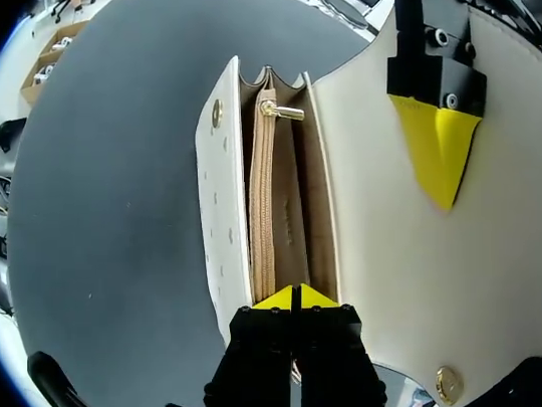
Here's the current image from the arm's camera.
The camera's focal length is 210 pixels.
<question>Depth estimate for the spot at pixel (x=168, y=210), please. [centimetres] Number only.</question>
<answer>18.8</answer>
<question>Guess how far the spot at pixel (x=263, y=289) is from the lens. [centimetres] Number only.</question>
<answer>10.4</answer>
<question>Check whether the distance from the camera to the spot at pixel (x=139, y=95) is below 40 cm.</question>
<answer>Yes</answer>
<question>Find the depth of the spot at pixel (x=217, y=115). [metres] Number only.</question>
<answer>0.127</answer>
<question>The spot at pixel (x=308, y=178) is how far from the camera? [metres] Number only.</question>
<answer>0.129</answer>
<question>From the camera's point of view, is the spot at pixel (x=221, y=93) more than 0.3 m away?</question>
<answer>No</answer>
